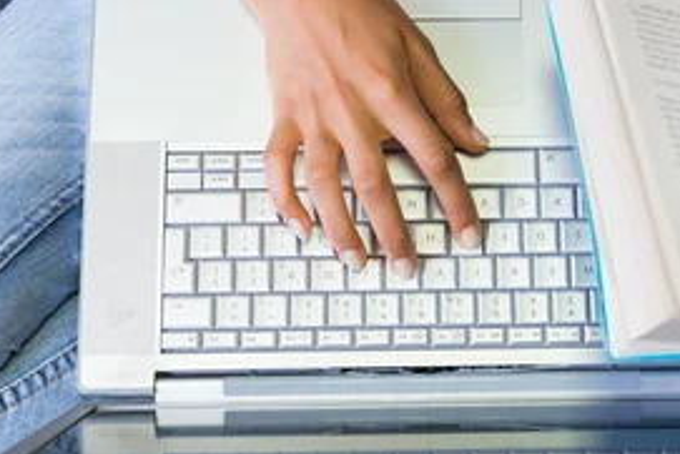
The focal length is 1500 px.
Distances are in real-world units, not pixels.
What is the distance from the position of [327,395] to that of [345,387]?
0.01 metres

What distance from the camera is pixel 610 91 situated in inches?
27.4

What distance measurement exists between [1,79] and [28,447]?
28 cm

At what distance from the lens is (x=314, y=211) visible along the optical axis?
82 cm

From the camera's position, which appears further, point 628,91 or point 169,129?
point 169,129

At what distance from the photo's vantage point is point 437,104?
82 cm

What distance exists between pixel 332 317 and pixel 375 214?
6 centimetres

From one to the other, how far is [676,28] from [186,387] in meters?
0.31

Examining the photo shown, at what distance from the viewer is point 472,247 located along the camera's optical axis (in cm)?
80

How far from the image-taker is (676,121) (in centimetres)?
69

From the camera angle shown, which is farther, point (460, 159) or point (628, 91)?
point (460, 159)

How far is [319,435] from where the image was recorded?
2.41 feet

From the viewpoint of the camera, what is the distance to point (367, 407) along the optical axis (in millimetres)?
763

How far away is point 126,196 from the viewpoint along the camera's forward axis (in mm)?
820

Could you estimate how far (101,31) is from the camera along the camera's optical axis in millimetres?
859

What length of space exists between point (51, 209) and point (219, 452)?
24 centimetres

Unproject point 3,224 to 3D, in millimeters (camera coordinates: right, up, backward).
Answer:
(-196, 1, -894)

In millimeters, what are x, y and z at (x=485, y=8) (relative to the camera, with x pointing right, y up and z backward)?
(83, 125, -855)

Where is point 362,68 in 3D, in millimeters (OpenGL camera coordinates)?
(13, 87, -823)
